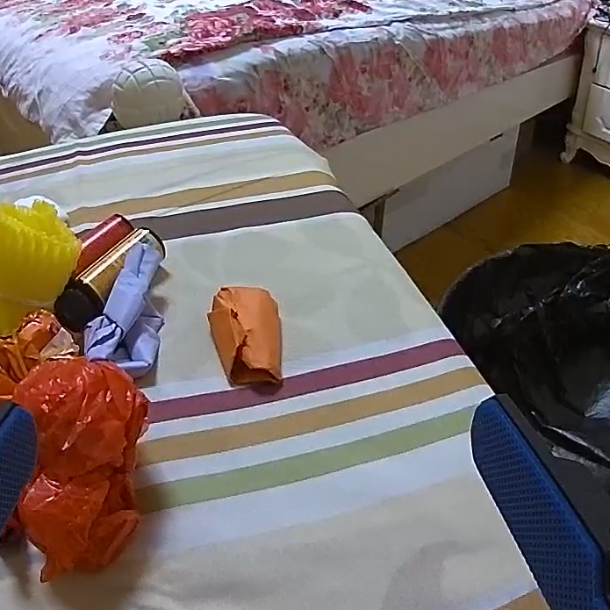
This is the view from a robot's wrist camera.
1. If the robot finishes with the folded orange wrapper @ (246, 336) and moves on to the crumpled lilac wrapper @ (127, 327), is its sideways motion in the image to the right or left?
left
2. If I push the crumpled lilac wrapper @ (127, 327) from its right side, will it move toward the centre or away from the centre of the photo?
away from the centre
3. Suppose the robot wants the crumpled orange plastic bag @ (83, 459) dead centre in its view. Should it rotate the camera right or left?
left
